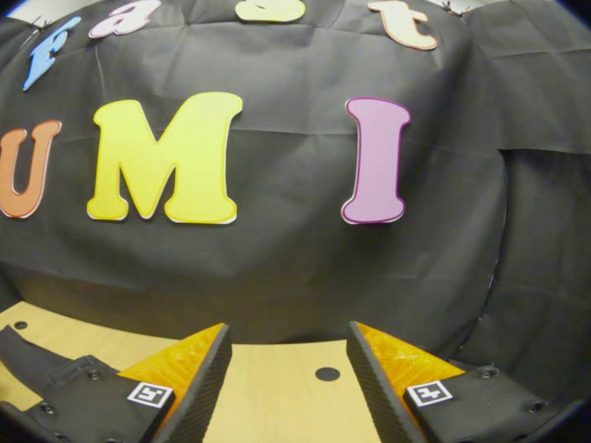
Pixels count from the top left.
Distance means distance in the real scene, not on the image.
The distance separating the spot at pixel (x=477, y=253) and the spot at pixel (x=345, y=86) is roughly 0.616 m.
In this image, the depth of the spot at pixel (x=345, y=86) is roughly 0.518 m.
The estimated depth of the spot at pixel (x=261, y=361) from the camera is 0.515 m.
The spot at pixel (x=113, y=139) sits 0.432 m from the camera.
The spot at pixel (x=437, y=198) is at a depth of 0.577 m.
